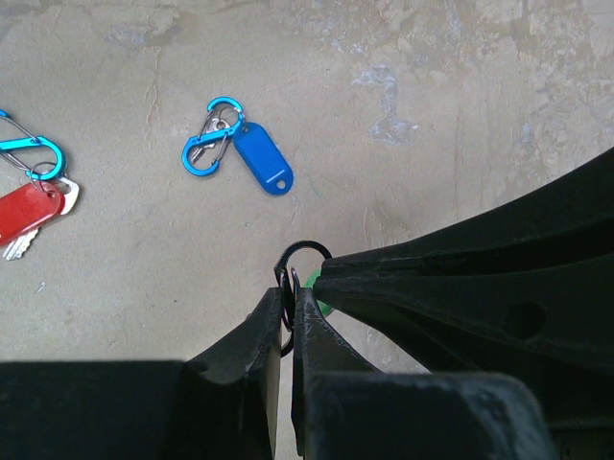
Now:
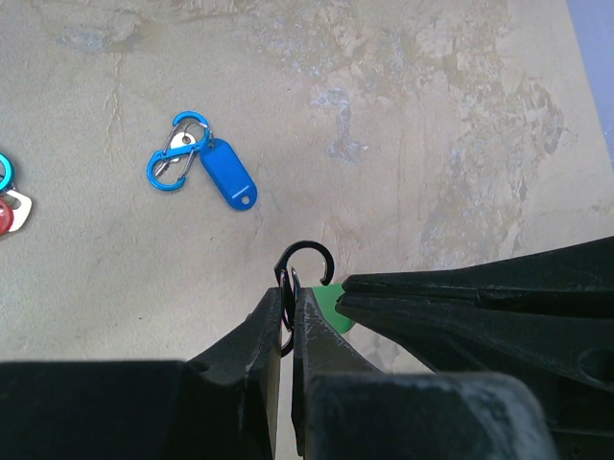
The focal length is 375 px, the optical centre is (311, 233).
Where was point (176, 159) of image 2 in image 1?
[211, 145]
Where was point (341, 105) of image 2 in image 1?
[386, 83]
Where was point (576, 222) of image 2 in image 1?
out of view
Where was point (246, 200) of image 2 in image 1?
[281, 185]
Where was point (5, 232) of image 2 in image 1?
[57, 215]
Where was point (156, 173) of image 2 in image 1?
[192, 159]
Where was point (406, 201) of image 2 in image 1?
[465, 185]
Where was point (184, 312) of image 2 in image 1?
[218, 297]
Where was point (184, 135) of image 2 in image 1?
[219, 121]
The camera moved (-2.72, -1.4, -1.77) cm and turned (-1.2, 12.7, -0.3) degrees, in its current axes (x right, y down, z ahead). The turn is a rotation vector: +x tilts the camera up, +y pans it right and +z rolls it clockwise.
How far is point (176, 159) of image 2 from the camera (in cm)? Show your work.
Match in image 1: (211, 145)
Lens distortion: small
With the camera's turn undone = (211, 145) rotated by (1.2, -12.7, 0.3) degrees = (114, 127)
Parallax in x = 114 − 176 = -62 px
Pixels from centre = 114 − 311 = -197 px
Depth = (focal length × move right − pixels from centre × move ahead) ÷ parallax = (375 × (-2.72) − (-197) × (-1.77)) ÷ (-62) = (-1020 − 348.69) ÷ (-62) = -1368.69 ÷ (-62) = 22.1 cm
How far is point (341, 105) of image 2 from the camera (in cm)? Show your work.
Match in image 1: (386, 83)
Lens distortion: small
With the camera's turn undone = (386, 83) rotated by (1.2, -12.7, 0.3) degrees = (303, 77)
Parallax in x = 303 − 341 = -38 px
Pixels from centre = 303 − 311 = -8 px
Depth = (focal length × move right − pixels from centre × move ahead) ÷ parallax = (375 × (-2.72) − (-8) × (-1.77)) ÷ (-38) = (-1020 − 14.16) ÷ (-38) = -1034.16 ÷ (-38) = 27.2 cm
